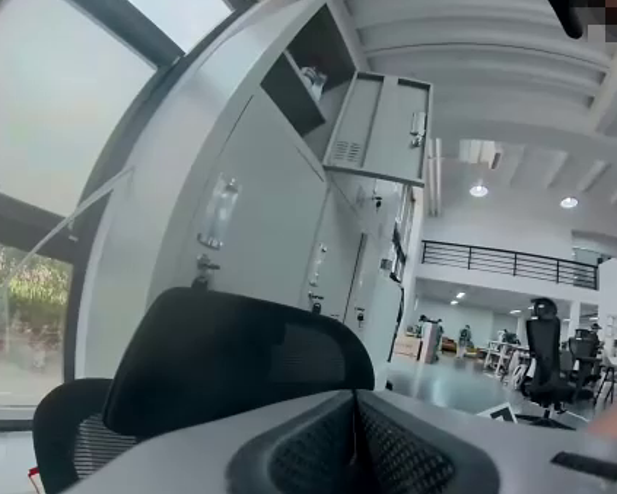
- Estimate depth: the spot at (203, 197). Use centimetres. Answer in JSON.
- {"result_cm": 31.4}
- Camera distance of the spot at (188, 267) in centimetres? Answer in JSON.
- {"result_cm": 29.8}
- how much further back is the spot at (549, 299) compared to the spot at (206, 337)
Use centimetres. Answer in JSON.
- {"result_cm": 89.8}
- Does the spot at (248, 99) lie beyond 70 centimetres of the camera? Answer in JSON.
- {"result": false}
